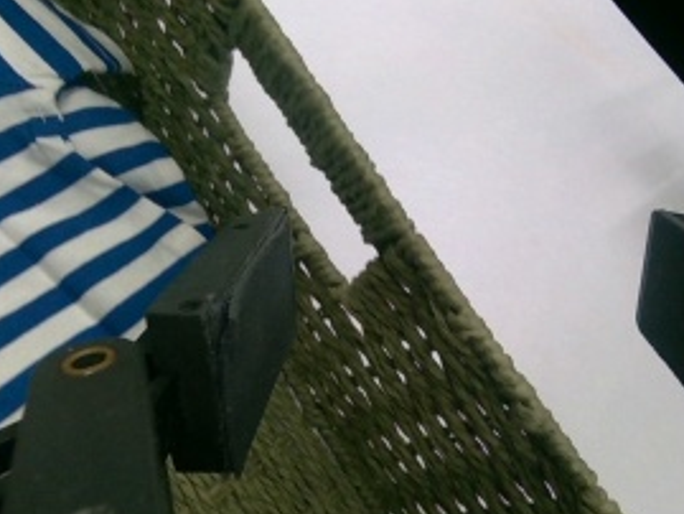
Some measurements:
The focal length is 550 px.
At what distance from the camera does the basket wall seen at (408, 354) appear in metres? about 0.165 m
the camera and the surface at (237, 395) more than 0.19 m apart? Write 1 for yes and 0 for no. 0
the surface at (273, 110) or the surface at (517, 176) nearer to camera the surface at (273, 110)
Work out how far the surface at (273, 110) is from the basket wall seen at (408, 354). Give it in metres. about 0.182 m
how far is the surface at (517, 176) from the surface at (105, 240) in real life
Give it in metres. about 0.258 m
